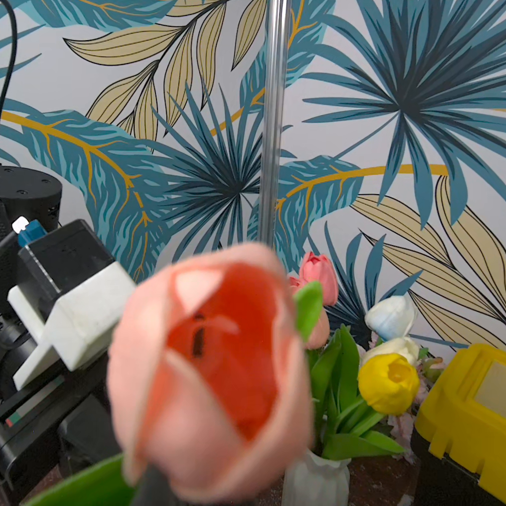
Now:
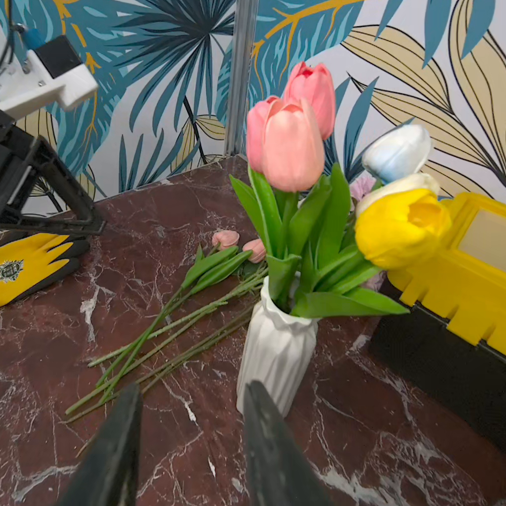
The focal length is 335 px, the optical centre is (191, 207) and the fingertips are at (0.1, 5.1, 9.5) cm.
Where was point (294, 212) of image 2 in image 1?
[315, 362]
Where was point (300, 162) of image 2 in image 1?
[310, 328]
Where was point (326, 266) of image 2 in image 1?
[345, 410]
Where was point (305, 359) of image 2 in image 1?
out of view
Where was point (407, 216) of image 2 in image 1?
[388, 373]
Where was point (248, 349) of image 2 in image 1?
[286, 496]
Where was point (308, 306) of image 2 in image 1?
[334, 448]
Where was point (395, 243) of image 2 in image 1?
[382, 393]
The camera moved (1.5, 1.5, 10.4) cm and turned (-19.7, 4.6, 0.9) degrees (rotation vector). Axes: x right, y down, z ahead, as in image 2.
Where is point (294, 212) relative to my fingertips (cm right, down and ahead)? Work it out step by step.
In image 1: (315, 362)
Lens distortion: small, but non-square pixels can throw off triangulation
Depth by eye: about 22.5 cm
Right of the camera = (x - centre x) * depth / focal length = (294 - 191) * 22.5 / 335 = 6.9 cm
Down from the camera = (y - centre y) * depth / focal length = (212 - 207) * 22.5 / 335 = 0.3 cm
From the fingertips = (right, down, depth) - fingertips = (6.9, 0.3, 22.5) - (0.1, 5.1, 9.5) = (6.8, -4.8, 13.0) cm
Would the fingertips close on that exact spot? no
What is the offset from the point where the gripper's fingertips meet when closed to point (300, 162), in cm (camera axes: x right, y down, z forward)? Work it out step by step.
In image 1: (310, 328)
Lens distortion: small, but non-square pixels can throw off triangulation
Depth by eye: about 17.3 cm
Right of the camera = (x - centre x) * depth / focal length = (300 - 191) * 17.3 / 335 = 5.6 cm
Down from the camera = (y - centre y) * depth / focal length = (162 - 207) * 17.3 / 335 = -2.3 cm
From the fingertips = (right, down, depth) - fingertips = (5.6, -2.3, 17.3) - (0.1, 5.1, 9.5) = (5.5, -7.4, 7.8) cm
Would the fingertips close on that exact spot? no
